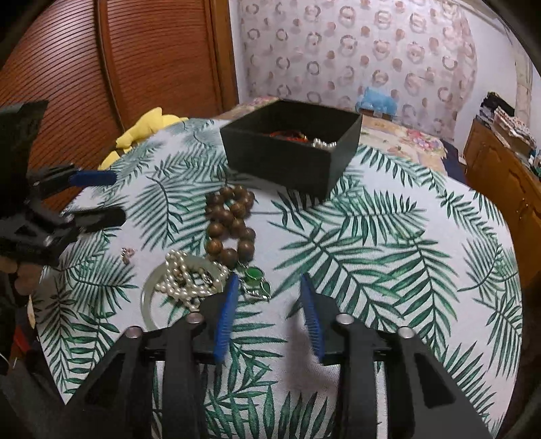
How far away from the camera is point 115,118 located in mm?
663

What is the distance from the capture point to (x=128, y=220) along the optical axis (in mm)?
206

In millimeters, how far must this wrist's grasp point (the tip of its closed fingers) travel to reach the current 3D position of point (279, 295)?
17

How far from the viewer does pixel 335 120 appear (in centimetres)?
24.1

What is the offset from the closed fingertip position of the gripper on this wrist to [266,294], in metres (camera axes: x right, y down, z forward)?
(-0.003, 0.010, 0.013)

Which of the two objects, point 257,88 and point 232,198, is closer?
point 232,198

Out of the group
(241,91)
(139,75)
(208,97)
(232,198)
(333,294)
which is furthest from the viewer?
(241,91)

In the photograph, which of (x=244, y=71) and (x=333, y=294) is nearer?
(x=333, y=294)

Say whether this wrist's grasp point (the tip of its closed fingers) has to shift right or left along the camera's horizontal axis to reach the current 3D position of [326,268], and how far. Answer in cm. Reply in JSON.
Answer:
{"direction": "right", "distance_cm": 4.1}

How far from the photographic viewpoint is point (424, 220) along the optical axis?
0.564 feet

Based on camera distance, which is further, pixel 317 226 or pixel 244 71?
pixel 244 71

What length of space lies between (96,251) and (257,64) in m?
2.323

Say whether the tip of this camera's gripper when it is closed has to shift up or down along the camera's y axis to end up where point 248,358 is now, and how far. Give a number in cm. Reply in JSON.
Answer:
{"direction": "down", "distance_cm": 4.6}

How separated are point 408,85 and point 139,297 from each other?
215.0 cm

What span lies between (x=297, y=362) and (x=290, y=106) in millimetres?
302

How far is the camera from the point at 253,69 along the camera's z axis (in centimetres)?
176.2

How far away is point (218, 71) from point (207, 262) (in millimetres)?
1423

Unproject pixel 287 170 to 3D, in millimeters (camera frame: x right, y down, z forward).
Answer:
(17, -56, 197)

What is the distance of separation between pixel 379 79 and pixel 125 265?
2.114 meters

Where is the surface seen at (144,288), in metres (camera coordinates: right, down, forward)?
(-0.105, 0.051, 0.146)

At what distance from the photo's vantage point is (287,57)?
152.1 centimetres

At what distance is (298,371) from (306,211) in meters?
0.135

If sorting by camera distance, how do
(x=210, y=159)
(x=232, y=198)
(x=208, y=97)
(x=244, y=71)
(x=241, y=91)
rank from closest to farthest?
1. (x=232, y=198)
2. (x=210, y=159)
3. (x=208, y=97)
4. (x=244, y=71)
5. (x=241, y=91)

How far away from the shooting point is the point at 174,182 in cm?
24.3

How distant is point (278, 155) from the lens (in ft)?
0.623

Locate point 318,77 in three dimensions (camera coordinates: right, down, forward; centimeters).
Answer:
(46.1, -143.9, 156.6)

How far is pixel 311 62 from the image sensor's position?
1.473m
